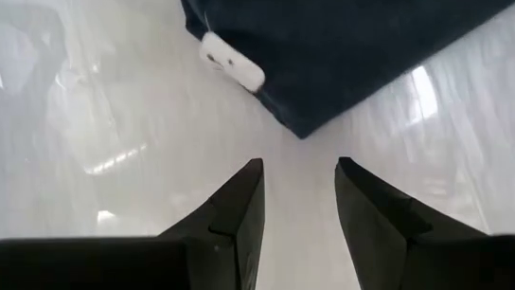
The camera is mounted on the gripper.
The gripper's remaining advance to be level with the navy garment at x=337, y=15 is 6.0 centimetres.
The left/right displacement of the navy garment relative to the tool tip is 2.3 centimetres right.
Viewed through the wrist-mounted camera, the navy garment is displaced vertically from the gripper's boresight by 5.1 centimetres up.
